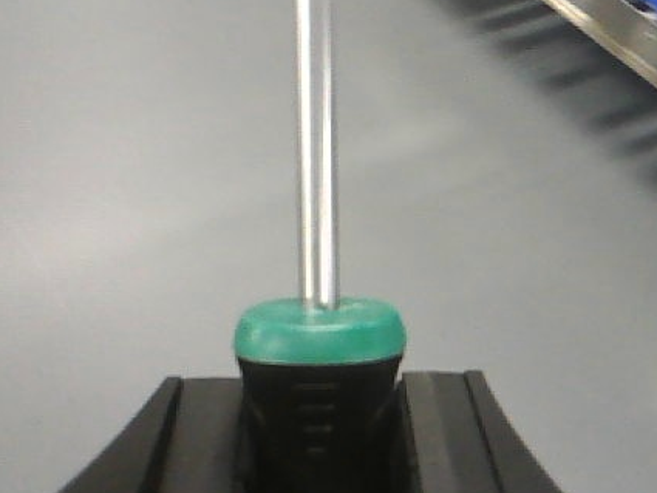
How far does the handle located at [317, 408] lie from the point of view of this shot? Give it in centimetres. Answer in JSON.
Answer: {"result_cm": 10.1}
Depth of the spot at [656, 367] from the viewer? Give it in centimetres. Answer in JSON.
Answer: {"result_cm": 139.2}
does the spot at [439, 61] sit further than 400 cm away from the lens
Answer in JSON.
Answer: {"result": false}
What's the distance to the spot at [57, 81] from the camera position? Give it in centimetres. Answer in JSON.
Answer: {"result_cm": 169.4}
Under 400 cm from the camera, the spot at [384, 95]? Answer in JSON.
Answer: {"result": true}
